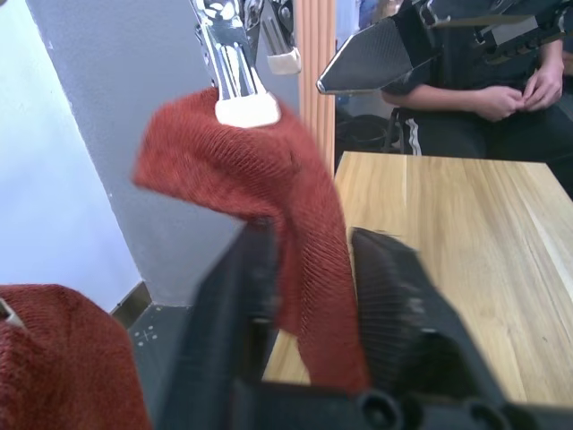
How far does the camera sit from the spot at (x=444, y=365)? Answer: 6.6 cm
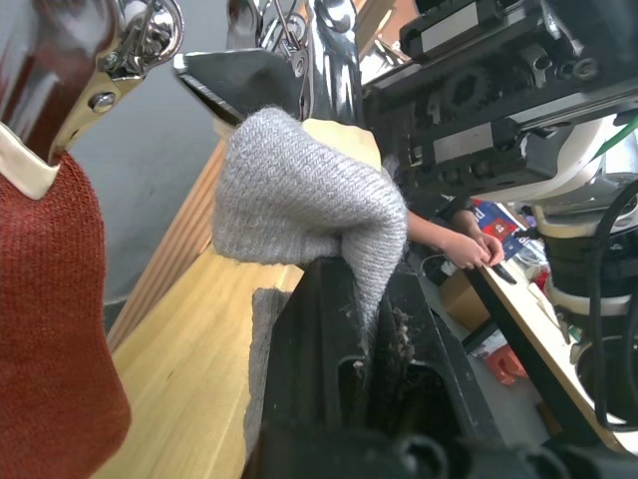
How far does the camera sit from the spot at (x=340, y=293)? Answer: 7.0 cm
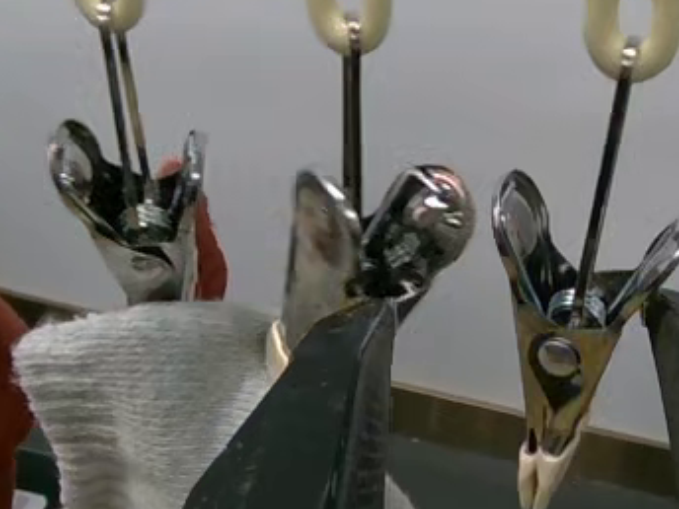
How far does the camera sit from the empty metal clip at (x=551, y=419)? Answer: 14.3 cm
